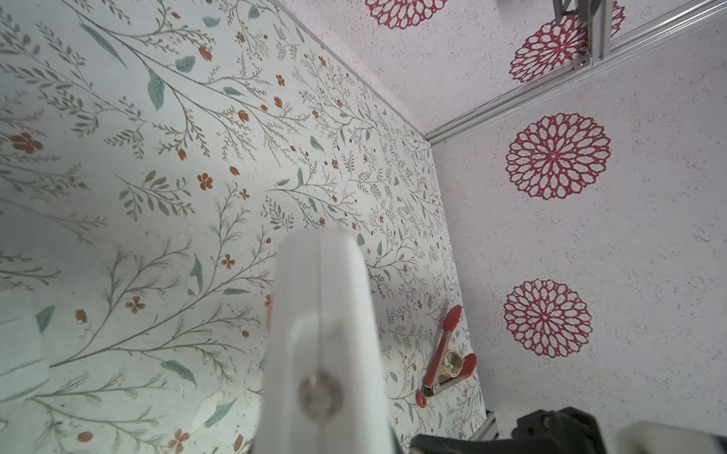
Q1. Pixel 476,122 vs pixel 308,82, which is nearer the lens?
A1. pixel 308,82

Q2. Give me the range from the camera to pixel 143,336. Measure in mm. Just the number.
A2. 204

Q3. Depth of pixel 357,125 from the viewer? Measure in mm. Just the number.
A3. 576

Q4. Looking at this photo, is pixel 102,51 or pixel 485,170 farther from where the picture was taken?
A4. pixel 485,170

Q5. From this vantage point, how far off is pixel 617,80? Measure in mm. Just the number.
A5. 755

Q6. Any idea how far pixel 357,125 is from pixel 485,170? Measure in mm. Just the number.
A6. 477

